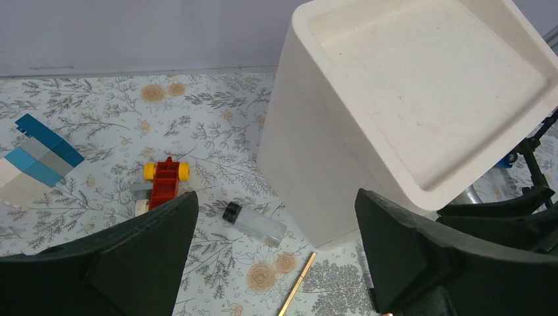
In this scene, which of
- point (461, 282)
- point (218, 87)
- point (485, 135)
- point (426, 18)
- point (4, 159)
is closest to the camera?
point (461, 282)

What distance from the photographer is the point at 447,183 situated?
0.219m

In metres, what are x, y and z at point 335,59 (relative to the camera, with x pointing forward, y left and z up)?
(0.266, -0.052, 0.095)

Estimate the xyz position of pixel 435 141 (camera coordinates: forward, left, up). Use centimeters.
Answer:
(24.8, -13.6, 1.7)

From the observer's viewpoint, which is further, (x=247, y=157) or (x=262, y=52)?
(x=262, y=52)

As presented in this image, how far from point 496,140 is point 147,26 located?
482mm

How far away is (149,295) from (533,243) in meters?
0.353

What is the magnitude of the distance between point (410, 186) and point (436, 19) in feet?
0.746

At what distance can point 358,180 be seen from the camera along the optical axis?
9.67 inches

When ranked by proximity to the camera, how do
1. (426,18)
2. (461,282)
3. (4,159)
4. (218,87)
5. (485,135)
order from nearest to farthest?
(461,282) < (485,135) < (426,18) < (4,159) < (218,87)

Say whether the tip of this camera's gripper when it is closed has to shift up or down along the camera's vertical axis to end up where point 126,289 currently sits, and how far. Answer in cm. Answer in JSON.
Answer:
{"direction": "down", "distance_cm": 1.8}

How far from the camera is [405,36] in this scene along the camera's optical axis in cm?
29.8

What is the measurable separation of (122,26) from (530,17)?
2.670 ft

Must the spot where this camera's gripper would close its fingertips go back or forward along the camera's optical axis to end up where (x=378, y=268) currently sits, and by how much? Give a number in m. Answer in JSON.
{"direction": "back", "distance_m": 0.032}

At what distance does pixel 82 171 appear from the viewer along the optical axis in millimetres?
418

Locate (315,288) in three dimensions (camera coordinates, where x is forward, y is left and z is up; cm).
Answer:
(40.8, -5.1, -18.4)

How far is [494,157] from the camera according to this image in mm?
240

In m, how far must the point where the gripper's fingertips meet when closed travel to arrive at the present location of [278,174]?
0.254

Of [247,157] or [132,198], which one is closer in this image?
[132,198]

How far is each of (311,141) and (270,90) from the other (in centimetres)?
28.1

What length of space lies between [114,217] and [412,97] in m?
0.411

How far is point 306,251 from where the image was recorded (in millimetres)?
427

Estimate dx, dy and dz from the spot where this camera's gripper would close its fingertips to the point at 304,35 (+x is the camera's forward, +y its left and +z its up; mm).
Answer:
(75, -22, 118)

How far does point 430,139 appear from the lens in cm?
24.8

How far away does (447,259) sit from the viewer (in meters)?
0.069

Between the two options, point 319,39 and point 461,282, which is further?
point 319,39

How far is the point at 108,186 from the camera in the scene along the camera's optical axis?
0.416 meters
